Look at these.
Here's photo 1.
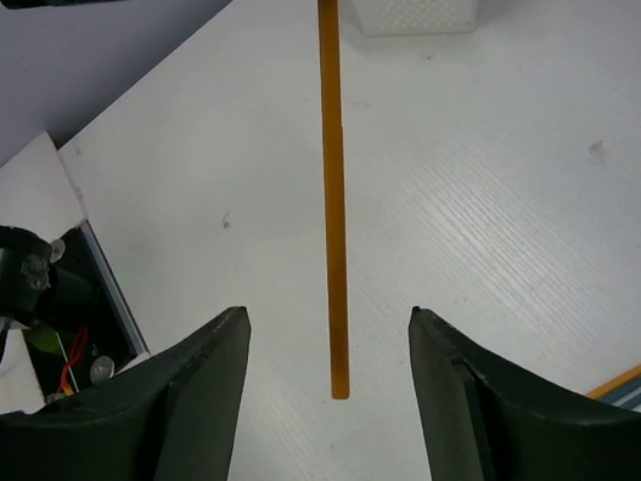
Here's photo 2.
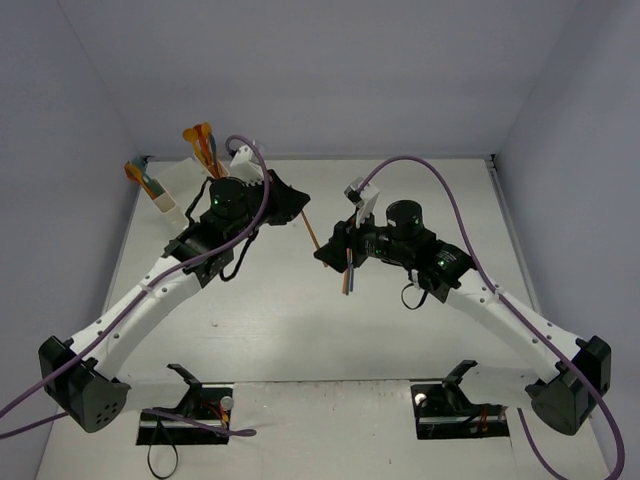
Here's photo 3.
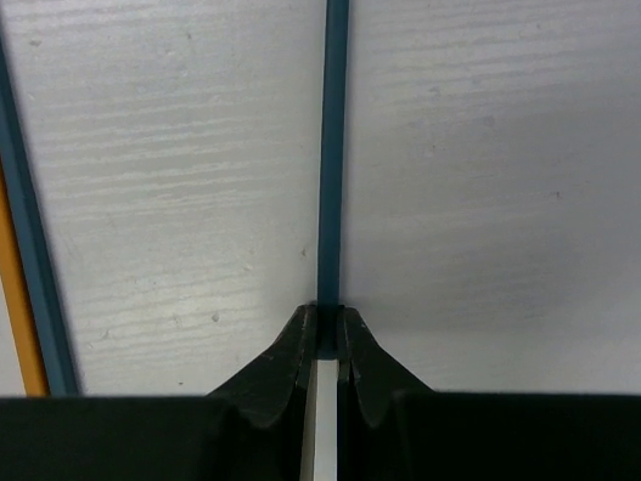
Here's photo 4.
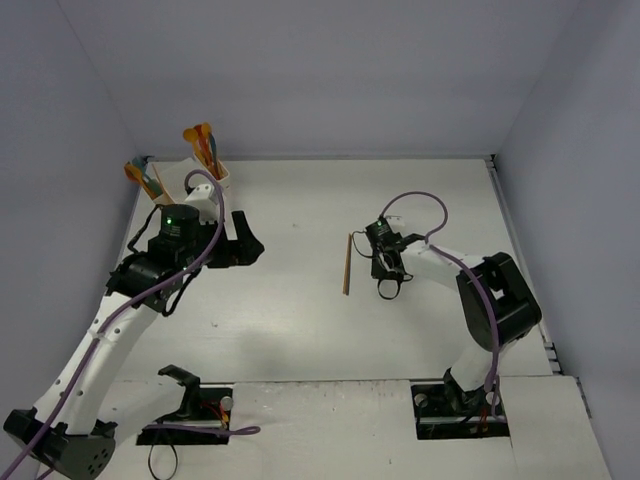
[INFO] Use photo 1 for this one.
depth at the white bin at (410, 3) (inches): 18.7
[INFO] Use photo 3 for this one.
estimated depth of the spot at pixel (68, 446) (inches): 1.3
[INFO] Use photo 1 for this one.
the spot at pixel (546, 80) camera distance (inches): 17.4
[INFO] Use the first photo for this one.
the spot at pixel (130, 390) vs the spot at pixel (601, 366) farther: spot at pixel (601, 366)
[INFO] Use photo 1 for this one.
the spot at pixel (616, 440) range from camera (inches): 1.7
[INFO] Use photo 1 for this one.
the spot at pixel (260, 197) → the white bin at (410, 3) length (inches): 9.6
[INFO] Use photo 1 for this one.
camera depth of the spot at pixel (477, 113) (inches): 17.8
